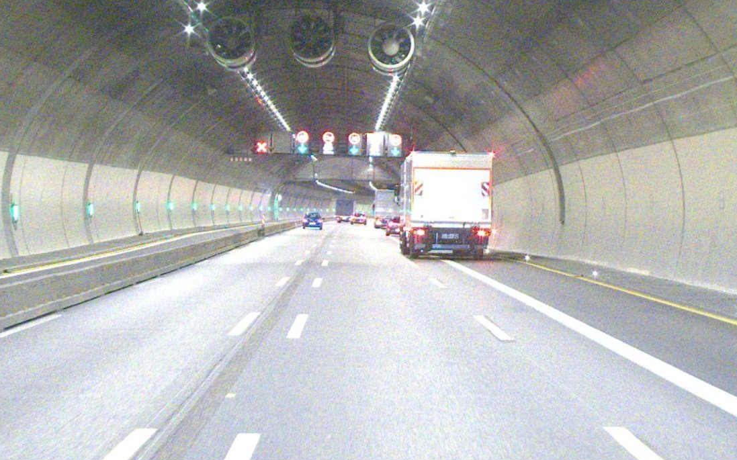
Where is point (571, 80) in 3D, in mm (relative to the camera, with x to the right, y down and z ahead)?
(5634, -4106, 63835)

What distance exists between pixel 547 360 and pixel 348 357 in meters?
2.03

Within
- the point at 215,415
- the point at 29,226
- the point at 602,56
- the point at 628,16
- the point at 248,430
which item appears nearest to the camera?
the point at 248,430

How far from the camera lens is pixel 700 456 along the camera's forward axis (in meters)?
14.5

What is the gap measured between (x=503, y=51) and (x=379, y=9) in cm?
600

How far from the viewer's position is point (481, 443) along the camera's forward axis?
1514cm

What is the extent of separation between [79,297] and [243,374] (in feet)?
46.6

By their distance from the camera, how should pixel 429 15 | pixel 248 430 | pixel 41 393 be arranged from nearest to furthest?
1. pixel 248 430
2. pixel 41 393
3. pixel 429 15

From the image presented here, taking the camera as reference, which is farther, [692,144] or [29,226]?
[29,226]

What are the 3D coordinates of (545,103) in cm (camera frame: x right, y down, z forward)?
(569, -406, 7401)

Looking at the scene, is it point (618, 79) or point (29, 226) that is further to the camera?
point (29, 226)

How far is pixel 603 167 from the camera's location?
6797 cm

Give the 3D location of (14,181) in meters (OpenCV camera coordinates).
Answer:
(-9.69, -1.31, 63.02)

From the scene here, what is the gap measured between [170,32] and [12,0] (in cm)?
2291

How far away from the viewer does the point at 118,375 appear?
2048 cm

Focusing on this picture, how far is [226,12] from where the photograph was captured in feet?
239

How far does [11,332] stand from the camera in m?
27.1

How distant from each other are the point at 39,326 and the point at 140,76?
48136 millimetres

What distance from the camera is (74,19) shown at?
2227 inches

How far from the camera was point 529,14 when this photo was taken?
58.6 metres

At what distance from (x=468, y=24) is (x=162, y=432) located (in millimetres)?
54986

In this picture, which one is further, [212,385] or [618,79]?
[618,79]

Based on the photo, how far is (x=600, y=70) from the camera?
184 ft
